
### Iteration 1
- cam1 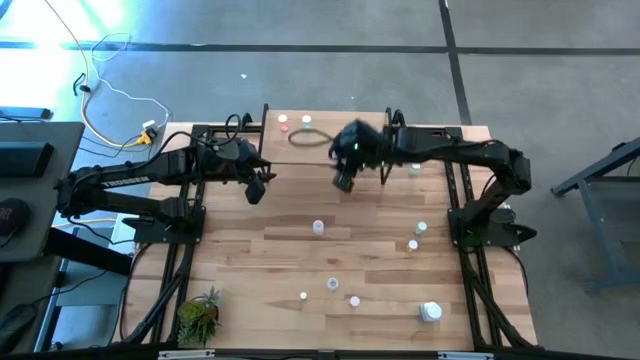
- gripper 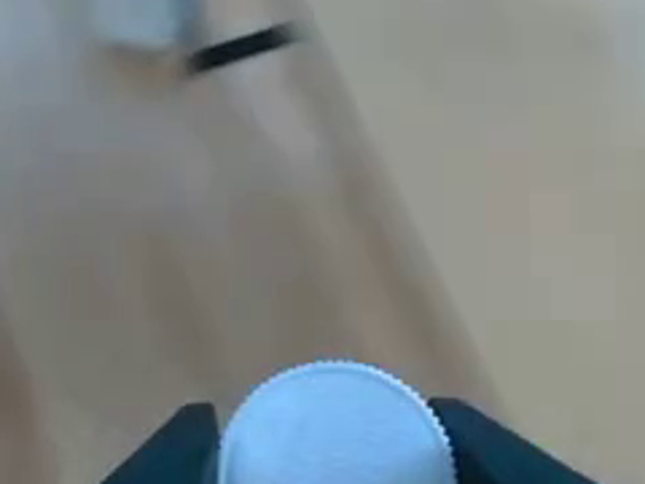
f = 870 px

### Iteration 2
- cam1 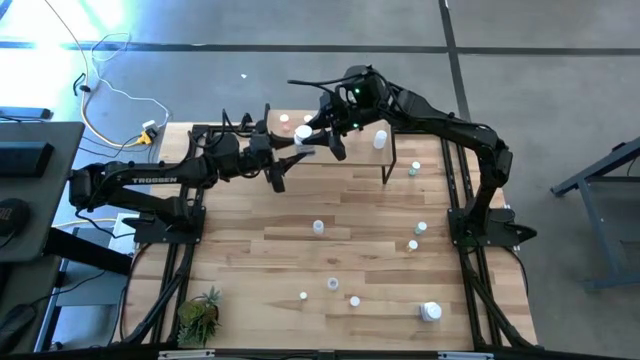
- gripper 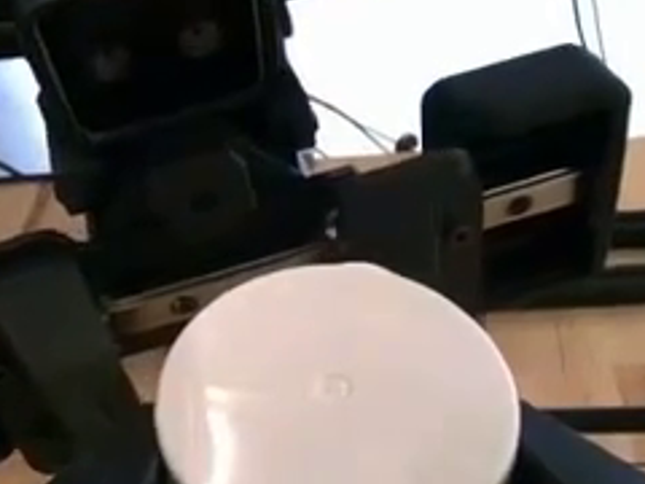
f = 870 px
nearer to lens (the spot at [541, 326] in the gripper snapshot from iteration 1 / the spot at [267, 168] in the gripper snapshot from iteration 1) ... The spot at [541, 326] in the gripper snapshot from iteration 1.
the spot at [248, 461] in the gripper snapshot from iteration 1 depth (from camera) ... 9.0 cm.
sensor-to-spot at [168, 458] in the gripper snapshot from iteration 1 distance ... 8.5 cm.
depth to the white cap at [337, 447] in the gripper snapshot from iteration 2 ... 8.8 cm.
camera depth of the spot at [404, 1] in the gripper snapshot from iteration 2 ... 274.4 cm.
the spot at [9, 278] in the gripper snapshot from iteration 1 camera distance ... 35.8 cm.
